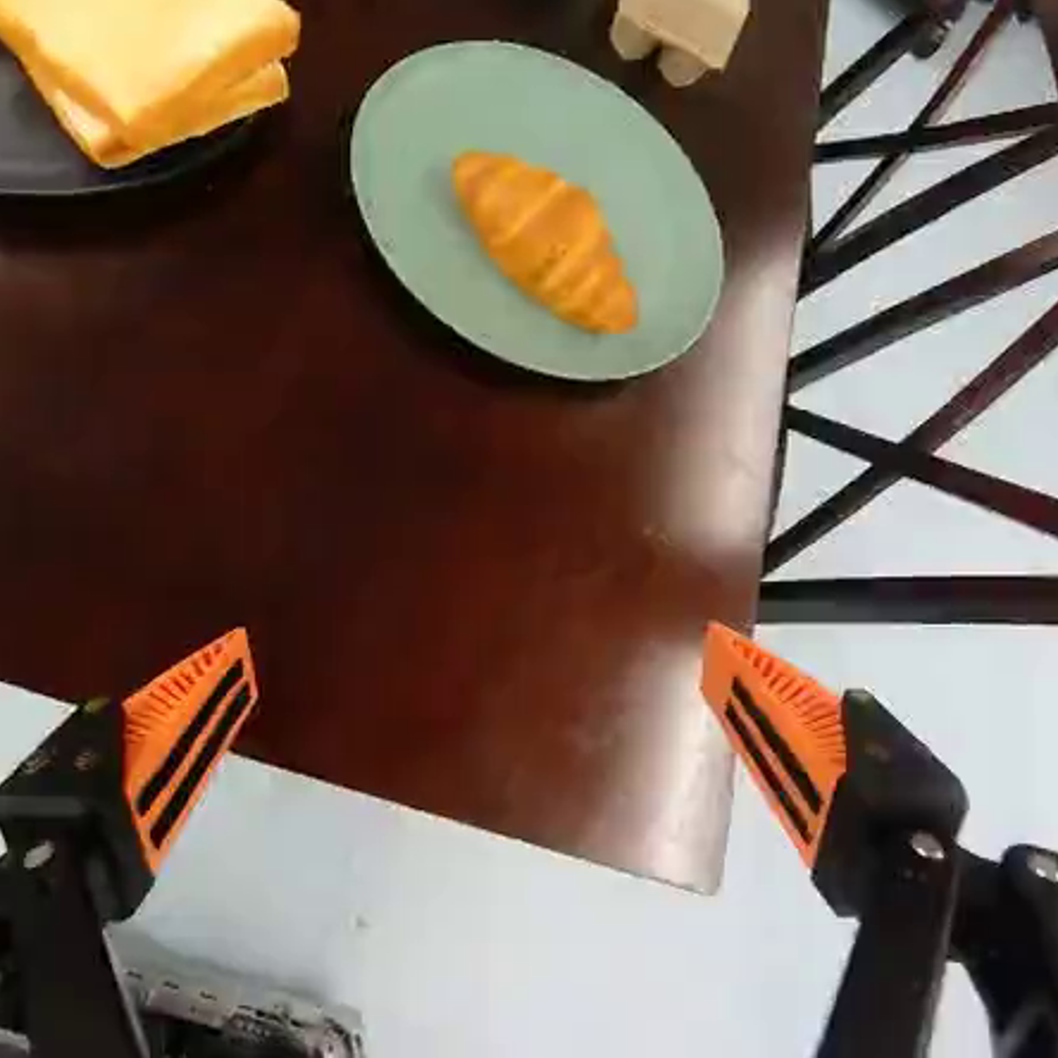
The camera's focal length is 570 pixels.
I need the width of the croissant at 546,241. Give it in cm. 7
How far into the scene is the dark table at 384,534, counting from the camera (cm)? 29
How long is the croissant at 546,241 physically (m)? 0.12
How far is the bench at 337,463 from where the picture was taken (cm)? 29
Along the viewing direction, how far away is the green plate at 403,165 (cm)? 34
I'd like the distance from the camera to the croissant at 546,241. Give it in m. 0.32
